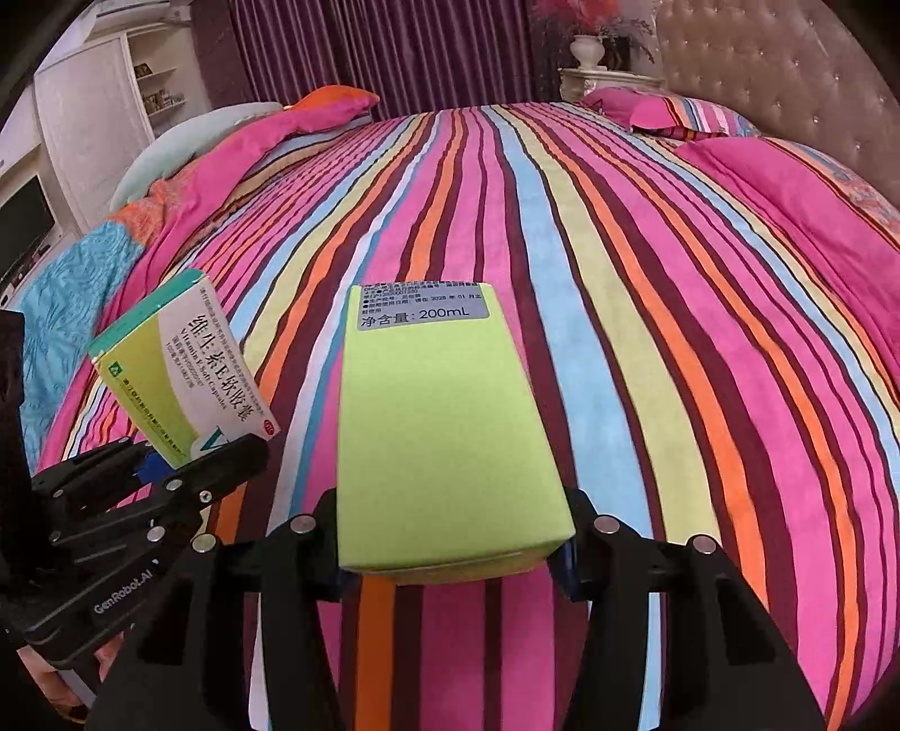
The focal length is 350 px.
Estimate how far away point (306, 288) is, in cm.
28.8
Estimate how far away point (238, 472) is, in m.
0.113
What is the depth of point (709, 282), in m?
0.223
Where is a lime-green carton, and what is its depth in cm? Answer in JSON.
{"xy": [445, 427], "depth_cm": 7.8}
